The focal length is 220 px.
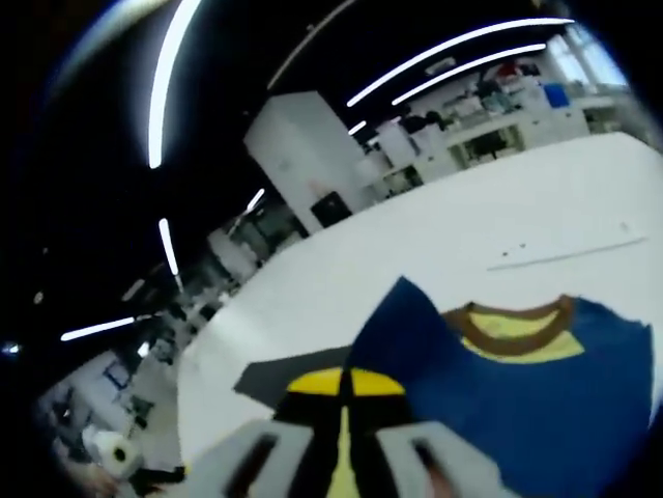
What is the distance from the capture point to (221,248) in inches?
200.58

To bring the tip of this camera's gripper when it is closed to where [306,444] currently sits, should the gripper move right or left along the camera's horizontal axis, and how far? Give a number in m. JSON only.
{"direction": "left", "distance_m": 0.022}

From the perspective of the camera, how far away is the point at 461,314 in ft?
0.747

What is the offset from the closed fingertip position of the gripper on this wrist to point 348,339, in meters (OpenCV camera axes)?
(0.000, 0.061, 0.208)

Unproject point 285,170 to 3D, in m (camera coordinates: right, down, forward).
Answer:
(-0.778, -1.335, 2.712)

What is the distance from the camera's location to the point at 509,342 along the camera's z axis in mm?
158

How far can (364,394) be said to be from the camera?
81mm

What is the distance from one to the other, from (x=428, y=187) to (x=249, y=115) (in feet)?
9.764

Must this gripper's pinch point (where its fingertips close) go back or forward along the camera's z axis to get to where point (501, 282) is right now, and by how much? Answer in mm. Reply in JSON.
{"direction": "forward", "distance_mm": 101}

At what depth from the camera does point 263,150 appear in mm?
2665

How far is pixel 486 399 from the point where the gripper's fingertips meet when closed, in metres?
0.125

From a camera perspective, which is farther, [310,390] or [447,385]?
[447,385]

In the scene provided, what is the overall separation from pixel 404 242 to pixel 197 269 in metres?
5.613

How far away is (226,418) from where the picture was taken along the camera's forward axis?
0.308m

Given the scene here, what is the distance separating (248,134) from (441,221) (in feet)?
10.772

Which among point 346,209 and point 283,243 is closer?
point 346,209

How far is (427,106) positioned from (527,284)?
5992 mm

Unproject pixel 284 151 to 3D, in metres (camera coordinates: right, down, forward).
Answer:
(-0.765, -1.537, 2.524)

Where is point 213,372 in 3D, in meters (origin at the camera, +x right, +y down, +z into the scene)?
(-0.394, 0.324, 0.527)

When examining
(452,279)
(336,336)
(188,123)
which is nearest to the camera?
(452,279)

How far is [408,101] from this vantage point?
13.797 feet

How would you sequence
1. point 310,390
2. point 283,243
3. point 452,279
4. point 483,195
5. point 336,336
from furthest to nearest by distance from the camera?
point 283,243, point 483,195, point 336,336, point 452,279, point 310,390

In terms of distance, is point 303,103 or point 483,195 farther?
point 303,103

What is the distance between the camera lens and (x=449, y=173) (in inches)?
70.81

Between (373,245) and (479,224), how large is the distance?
316 mm

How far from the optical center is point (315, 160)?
239.1cm

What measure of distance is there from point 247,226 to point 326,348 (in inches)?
231.74
